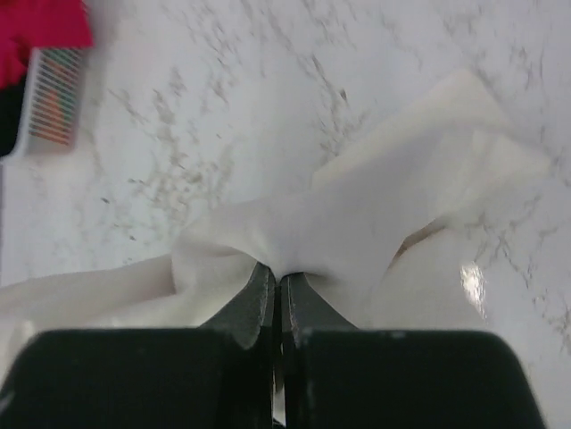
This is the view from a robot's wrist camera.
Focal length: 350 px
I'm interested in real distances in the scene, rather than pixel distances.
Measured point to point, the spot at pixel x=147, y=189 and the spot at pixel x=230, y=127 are 170 mm apart.
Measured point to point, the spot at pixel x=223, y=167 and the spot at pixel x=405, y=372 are 481 mm apart.
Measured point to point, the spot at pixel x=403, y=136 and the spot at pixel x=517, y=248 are 166 mm apart.
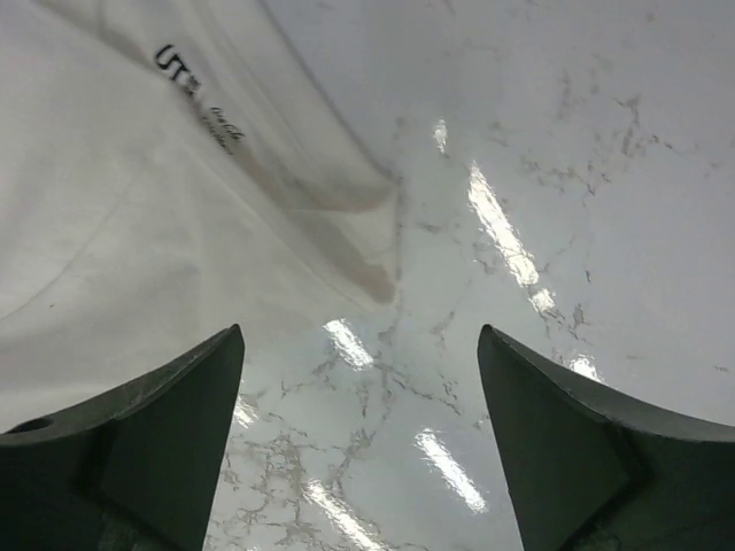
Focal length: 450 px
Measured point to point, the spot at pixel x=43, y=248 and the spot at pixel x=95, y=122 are 74 mm apart.
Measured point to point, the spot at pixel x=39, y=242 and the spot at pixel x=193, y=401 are 176 mm apart.
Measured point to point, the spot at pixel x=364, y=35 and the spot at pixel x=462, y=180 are 72 mm apart.
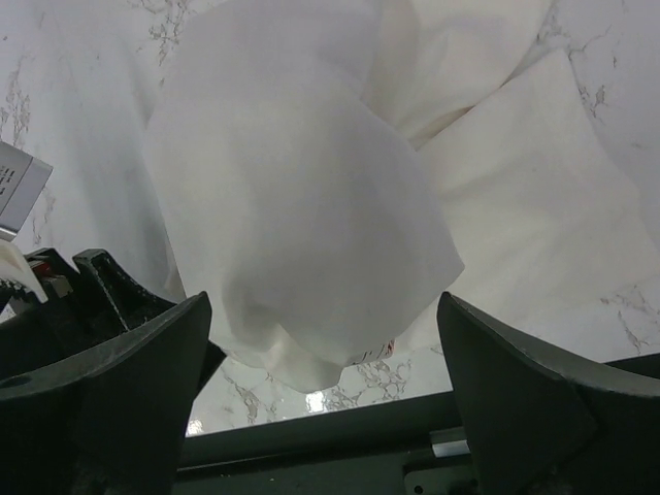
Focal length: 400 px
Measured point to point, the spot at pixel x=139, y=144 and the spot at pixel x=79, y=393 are 295 mm apart.
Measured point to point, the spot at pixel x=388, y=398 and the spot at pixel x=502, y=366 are 222 mm apart.
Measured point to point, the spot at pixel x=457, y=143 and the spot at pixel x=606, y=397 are 238 mm apart.
